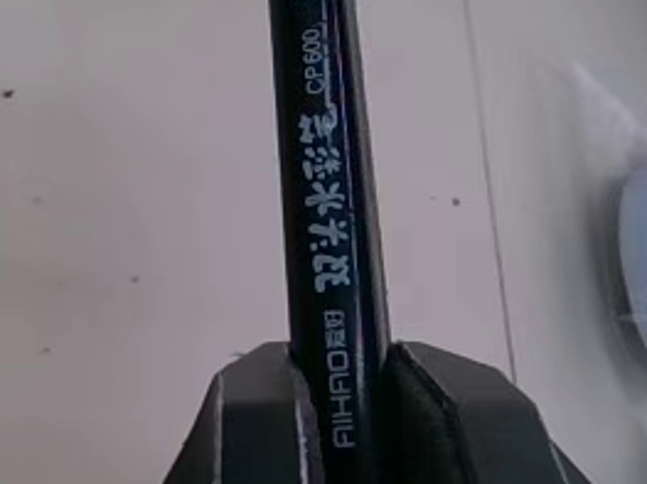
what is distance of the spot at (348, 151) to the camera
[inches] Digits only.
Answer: 4.0
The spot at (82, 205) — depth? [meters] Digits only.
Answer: 0.197
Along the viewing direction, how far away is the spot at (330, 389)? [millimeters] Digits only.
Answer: 89
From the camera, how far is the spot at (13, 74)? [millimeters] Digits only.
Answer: 192
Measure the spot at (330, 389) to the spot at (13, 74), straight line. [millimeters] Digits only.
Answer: 129
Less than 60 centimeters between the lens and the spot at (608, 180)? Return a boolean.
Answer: true
